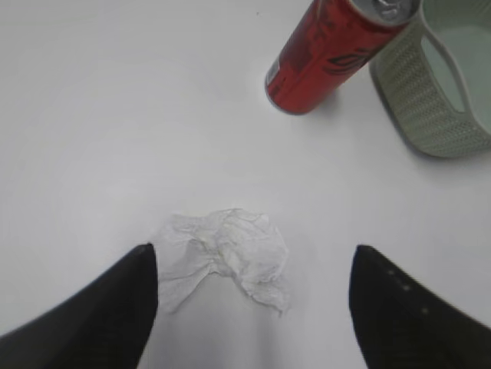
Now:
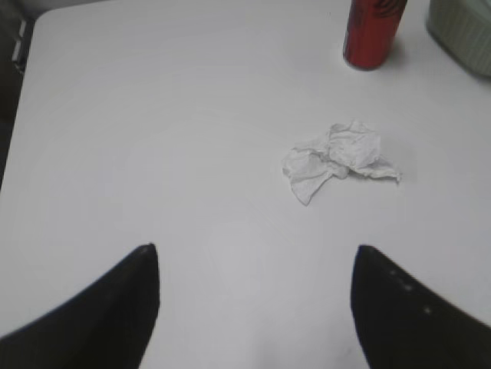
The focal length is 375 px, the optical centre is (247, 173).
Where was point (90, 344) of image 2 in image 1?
on the gripper
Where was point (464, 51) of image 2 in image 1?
[408, 119]
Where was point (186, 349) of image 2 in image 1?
out of view
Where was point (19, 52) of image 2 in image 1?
out of view
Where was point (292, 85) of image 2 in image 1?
[187, 117]
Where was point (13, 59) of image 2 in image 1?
out of view
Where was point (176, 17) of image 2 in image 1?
out of view
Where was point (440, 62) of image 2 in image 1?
[376, 120]
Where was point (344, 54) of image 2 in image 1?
[266, 86]
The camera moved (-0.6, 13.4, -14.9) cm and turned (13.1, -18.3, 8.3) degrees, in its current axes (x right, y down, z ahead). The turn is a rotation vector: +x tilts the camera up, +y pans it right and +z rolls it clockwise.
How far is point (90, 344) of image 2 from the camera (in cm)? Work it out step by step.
In image 1: it moves with the camera, so can't triangulate
Estimated depth ≈ 7.2 cm
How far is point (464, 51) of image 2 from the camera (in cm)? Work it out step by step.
In image 1: (408, 119)
Lens distortion: small
Without the rotation = (408, 119) rotated by (-13.1, 18.3, -8.3) degrees = (569, 166)
Parallax in y = 166 − 51 = 115 px
Pixels from centre = 166 − 173 = -7 px
Depth = (focal length × move down − pixels from centre × move ahead) / parallax = (375 × 13.4 − (-7) × (-14.9)) / 115 = (5025 − 104.3) / 115 = 4920.7 / 115 = 42.8 cm
